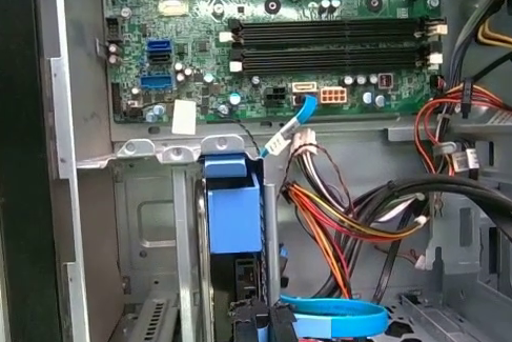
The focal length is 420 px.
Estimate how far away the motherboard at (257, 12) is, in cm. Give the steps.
True span: about 24.8 cm
Opposite edges: (105, 15), (439, 9)
Apparent span = sqrt((439 - 105)^2 + (15 - 9)^2) = 334 px
Distance = focal length * true span / apparent span = 420 * 24.8 / 334 = 31.2 cm
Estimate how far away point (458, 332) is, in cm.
28.5
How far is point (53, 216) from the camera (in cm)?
15.3
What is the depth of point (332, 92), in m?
0.299
